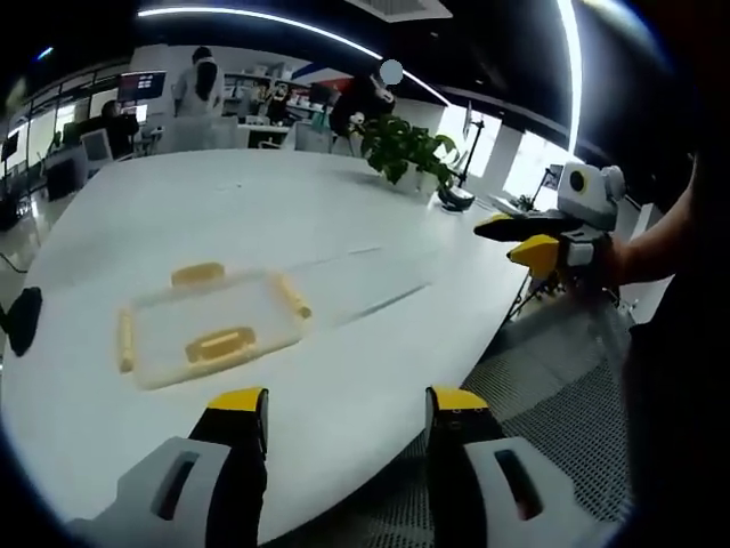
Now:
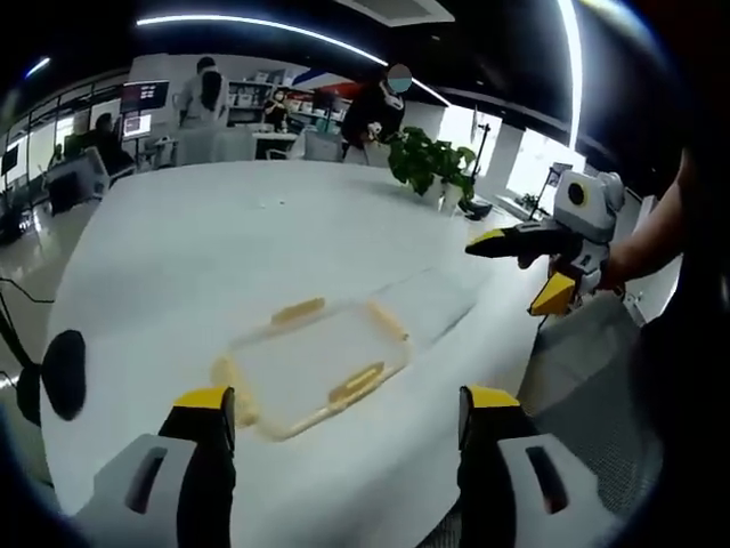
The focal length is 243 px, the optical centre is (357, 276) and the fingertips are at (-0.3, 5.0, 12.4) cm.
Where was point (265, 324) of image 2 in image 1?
[167, 286]
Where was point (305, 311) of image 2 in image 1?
[203, 275]
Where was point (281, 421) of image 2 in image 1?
[148, 372]
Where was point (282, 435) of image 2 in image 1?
[146, 384]
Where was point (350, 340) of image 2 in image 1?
[244, 309]
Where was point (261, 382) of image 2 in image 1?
[148, 337]
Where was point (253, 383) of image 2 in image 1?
[141, 336]
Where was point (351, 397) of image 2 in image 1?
[219, 361]
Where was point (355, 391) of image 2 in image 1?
[219, 354]
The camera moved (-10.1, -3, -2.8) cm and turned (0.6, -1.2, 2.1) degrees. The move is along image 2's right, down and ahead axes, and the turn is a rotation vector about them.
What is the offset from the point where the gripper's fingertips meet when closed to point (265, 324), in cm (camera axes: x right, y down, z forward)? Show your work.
Same point in image 1: (167, 286)
Lens distortion: too large to triangulate
Depth ≈ 24.3 cm
Right of the camera ≈ -9.9 cm
Down from the camera ≈ 5.2 cm
From the fingertips = (right, down, depth) − fingertips = (-9.9, 5.2, 24.3) − (-0.3, 5.0, 12.4) = (-9.6, 0.2, 11.9) cm
Between the fingers? no
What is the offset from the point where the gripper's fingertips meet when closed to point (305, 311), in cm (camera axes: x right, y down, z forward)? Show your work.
Same point in image 1: (203, 275)
Lens distortion: too large to triangulate
Depth ≈ 24.3 cm
Right of the camera ≈ -5.4 cm
Down from the camera ≈ 3.5 cm
From the fingertips = (right, down, depth) − fingertips = (-5.4, 3.5, 24.3) − (-0.3, 5.0, 12.4) = (-5.1, -1.5, 11.9) cm
Between the fingers? no
